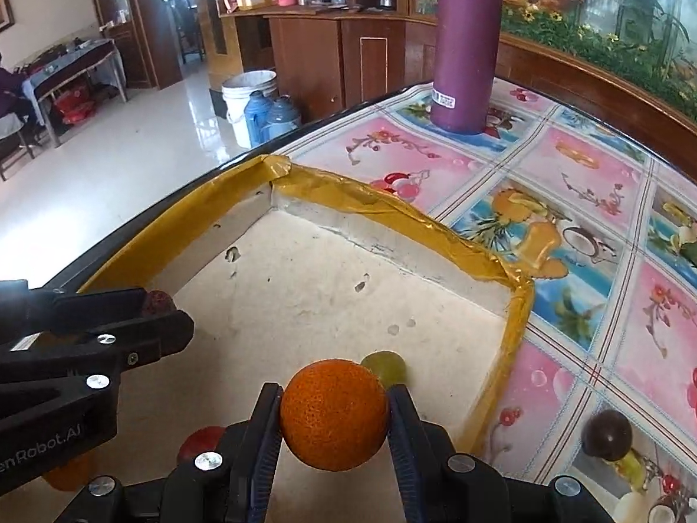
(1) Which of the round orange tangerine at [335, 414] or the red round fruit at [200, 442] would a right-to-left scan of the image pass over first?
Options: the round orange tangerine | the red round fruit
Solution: the round orange tangerine
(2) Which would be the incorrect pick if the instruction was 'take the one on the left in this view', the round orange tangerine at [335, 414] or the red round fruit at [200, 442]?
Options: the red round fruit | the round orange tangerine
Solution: the round orange tangerine
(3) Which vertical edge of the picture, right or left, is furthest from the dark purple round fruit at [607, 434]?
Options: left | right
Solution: left
